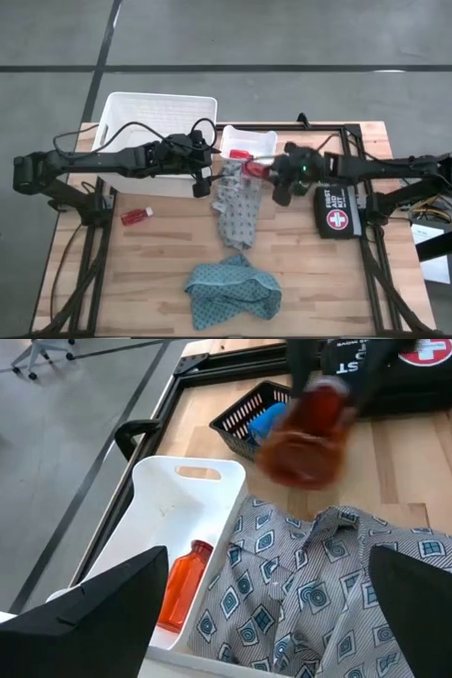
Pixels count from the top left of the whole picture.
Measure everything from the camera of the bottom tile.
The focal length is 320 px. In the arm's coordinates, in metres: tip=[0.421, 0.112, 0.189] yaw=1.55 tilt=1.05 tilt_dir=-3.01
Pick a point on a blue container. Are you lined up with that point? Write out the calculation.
Blue container: at (265, 419)
Where the gripper would land if it went straight down: (312, 663)
Gap right in the picture ≈ -0.022 m
Gap up in the picture ≈ 0.287 m
Picture right, in the arm's axes = (cos(yaw), sin(yaw)) = (cos(1.55), sin(1.55)) = (0.021, 1.000)
Picture up, in the arm's axes = (-sin(yaw), cos(yaw)) = (-1.000, 0.021)
Move = gap right × picture right + gap up × picture up = -0.022 × (0.021, 1.000) + 0.287 × (-1.000, 0.021) = (-0.287, -0.016) m
New position = tip + move = (0.421, 0.112) + (-0.287, -0.016) = (0.134, 0.096) m
Length of the move = √((-0.287)² + (-0.016)²) = 0.287 m
Lined up (within 0.02 m)? 0.287 ≥ 0.02, so no
